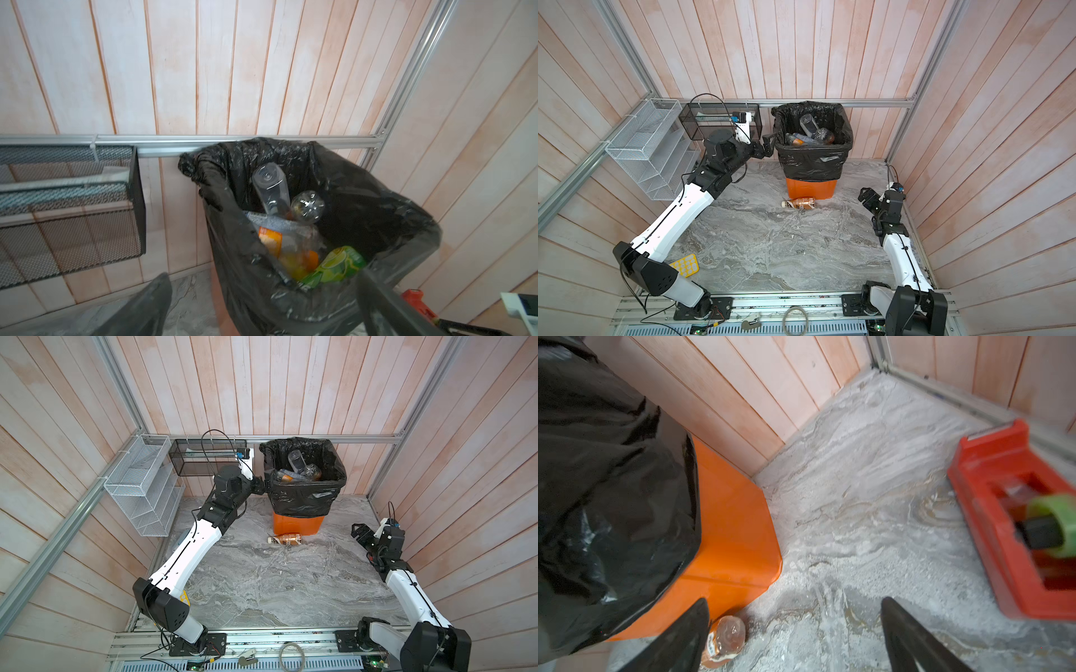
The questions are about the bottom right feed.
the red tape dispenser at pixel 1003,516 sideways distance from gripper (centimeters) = right by 17
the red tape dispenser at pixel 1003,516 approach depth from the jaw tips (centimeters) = 6
